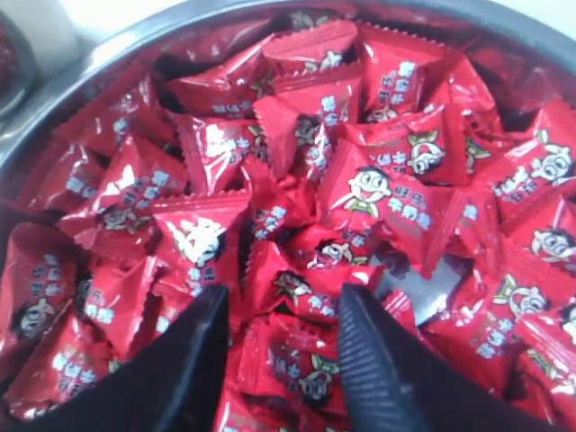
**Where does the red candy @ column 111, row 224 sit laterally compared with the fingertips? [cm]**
Left: 5 cm.

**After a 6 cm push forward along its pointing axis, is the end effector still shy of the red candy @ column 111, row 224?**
No.

